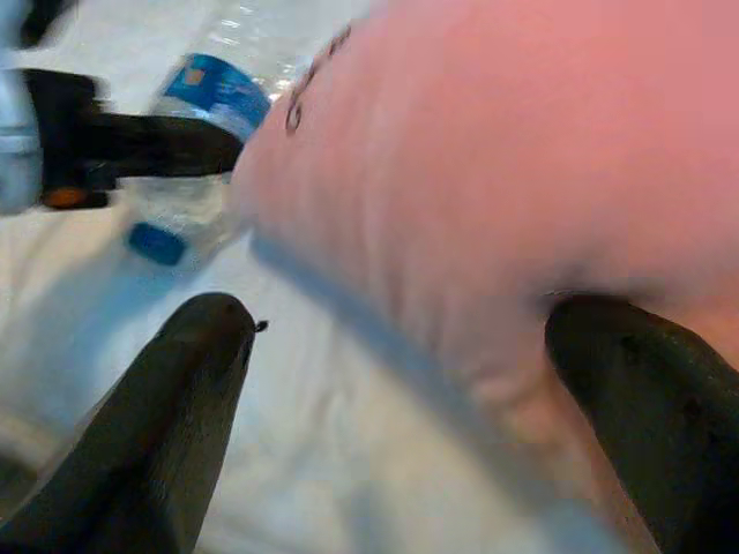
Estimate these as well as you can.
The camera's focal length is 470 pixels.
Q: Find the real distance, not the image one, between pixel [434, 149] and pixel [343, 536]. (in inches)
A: roughly 6.7 in
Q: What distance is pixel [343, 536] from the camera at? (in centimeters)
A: roughly 19.9 cm
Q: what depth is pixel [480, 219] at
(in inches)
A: roughly 3.8 in
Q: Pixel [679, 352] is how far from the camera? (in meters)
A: roughly 0.071 m
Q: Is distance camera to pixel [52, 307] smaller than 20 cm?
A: no
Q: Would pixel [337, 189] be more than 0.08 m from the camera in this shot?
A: yes
